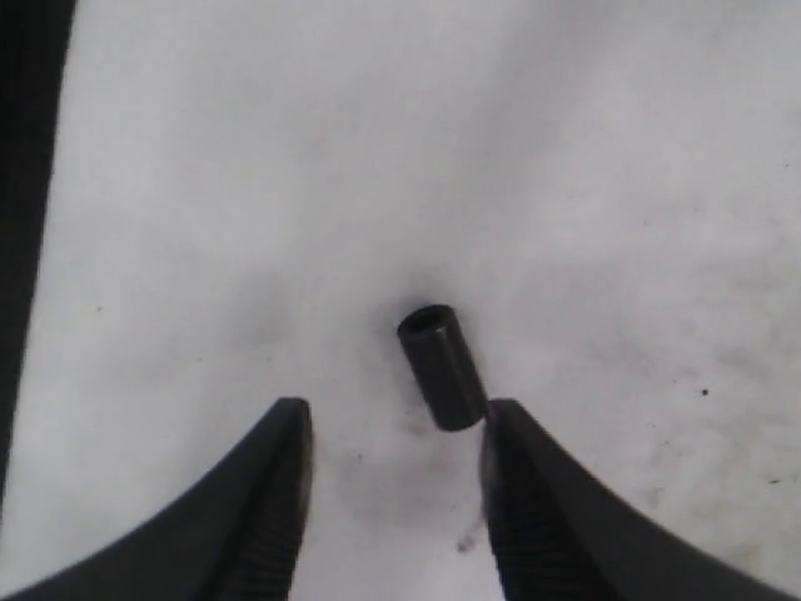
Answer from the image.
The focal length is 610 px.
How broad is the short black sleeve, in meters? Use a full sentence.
A grasp on the short black sleeve requires a jaw opening of about 0.017 meters.
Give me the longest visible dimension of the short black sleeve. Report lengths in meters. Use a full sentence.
From one end to the other, the short black sleeve is roughly 0.036 meters.
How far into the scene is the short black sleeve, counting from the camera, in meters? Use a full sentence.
The short black sleeve is at a depth of 0.164 meters.
